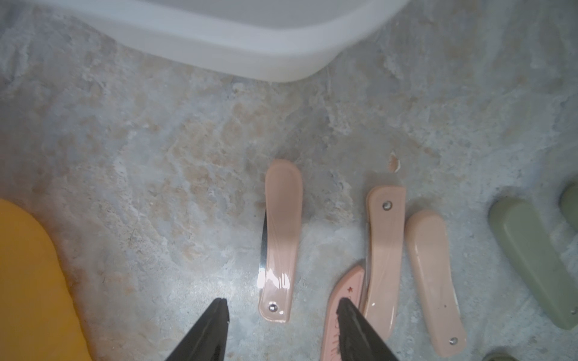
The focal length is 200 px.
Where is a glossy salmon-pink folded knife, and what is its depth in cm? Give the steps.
Position in the image: (281, 238)
Endpoints: (274, 322), (286, 160)
Span in the image = √((286 - 274)² + (322 - 160)²) = 162 px
Actual span ≈ 10.2 cm
Depth = focal length · actual span / span in the image = 200 · 10.2 / 162 = 12.6 cm
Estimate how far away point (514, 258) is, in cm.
13.2
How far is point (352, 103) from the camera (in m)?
0.12
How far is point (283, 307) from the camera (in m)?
0.14
